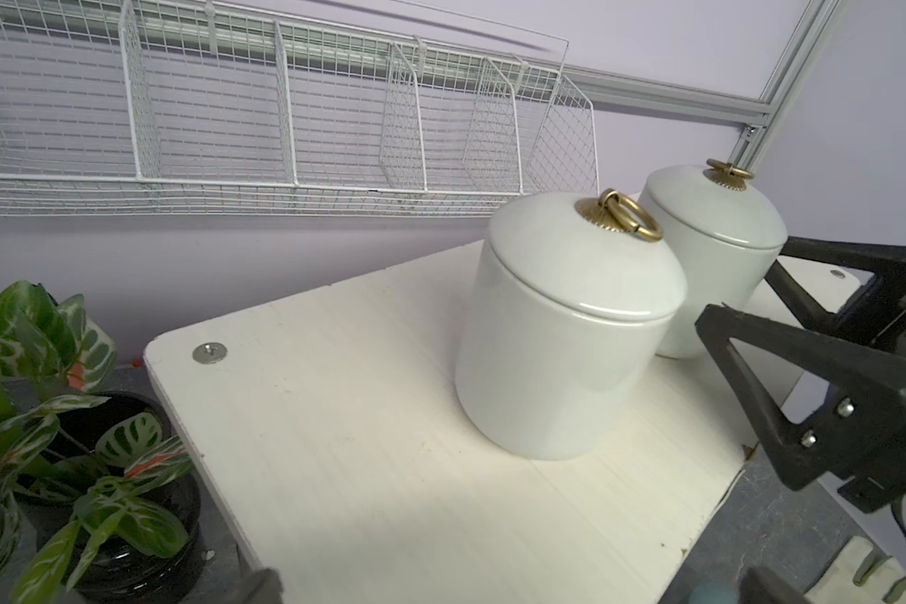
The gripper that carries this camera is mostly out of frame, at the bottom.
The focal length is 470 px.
Q: How much space is there between your fingertips and the potted plant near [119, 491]?
A. 72 centimeters B. 43 centimeters C. 16 centimeters D. 26 centimeters
A: D.
Q: Left/right offset of the glossy black pot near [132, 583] with respect to the end effector?
A. left 30 centimeters B. right 30 centimeters
A: A.
Q: find the forward offset of the glossy black pot from the fingertips along the gripper's axis
A. 19 centimeters B. 41 centimeters
A: A.
